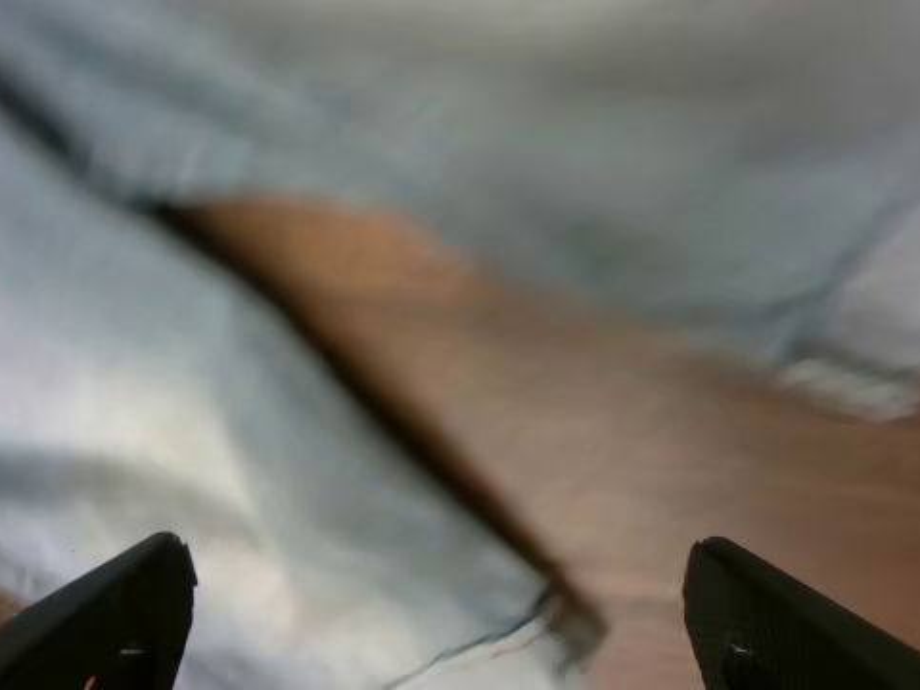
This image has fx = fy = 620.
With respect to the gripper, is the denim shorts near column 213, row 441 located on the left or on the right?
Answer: left
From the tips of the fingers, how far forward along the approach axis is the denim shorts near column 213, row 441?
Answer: approx. 14.2 centimetres
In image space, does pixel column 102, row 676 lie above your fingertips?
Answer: no
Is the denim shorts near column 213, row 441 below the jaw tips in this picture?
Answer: no
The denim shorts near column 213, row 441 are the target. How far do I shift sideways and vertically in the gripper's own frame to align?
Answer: left 9.3 centimetres; down 7.2 centimetres
